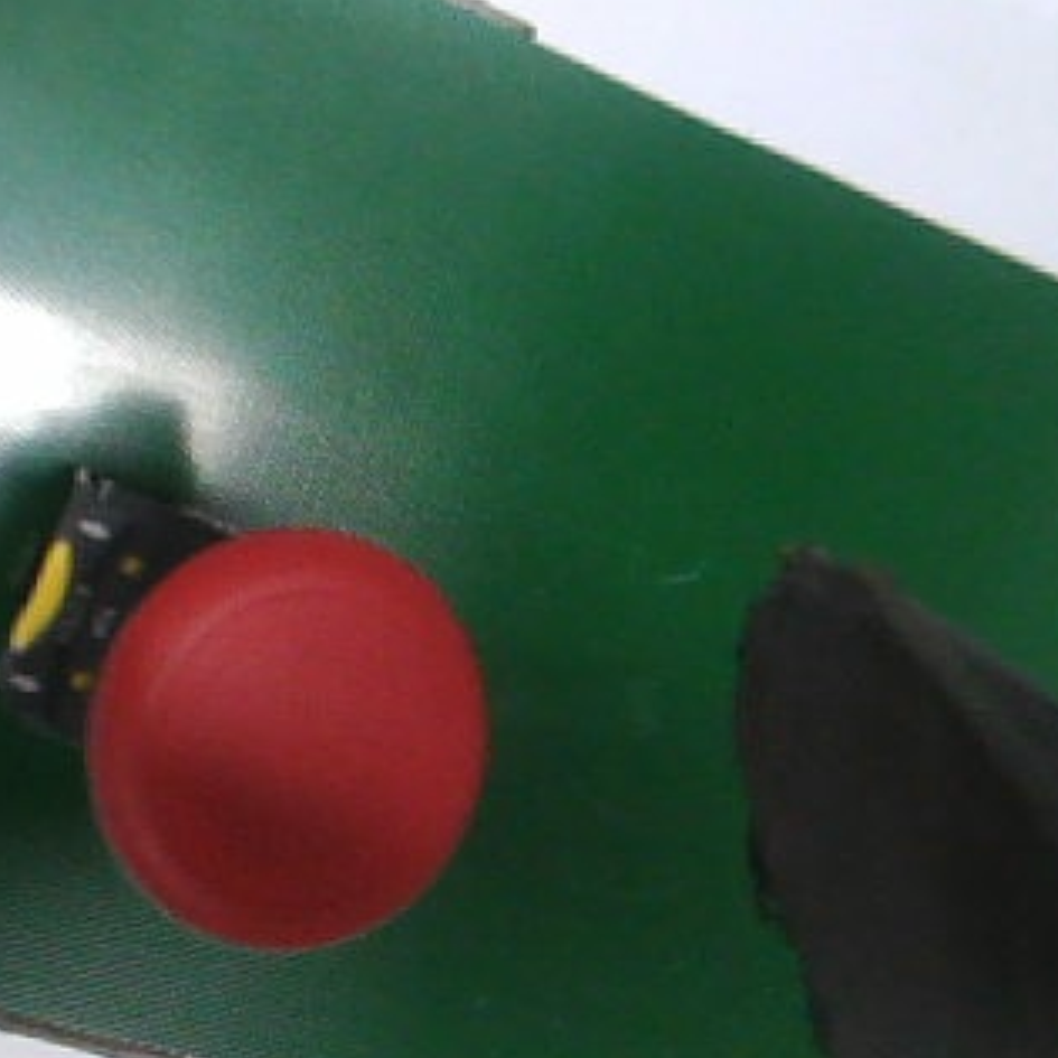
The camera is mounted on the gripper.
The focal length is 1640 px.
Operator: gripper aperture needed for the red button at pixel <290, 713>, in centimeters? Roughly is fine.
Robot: 4 cm
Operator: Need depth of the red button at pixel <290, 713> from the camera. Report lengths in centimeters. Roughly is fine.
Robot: 15 cm
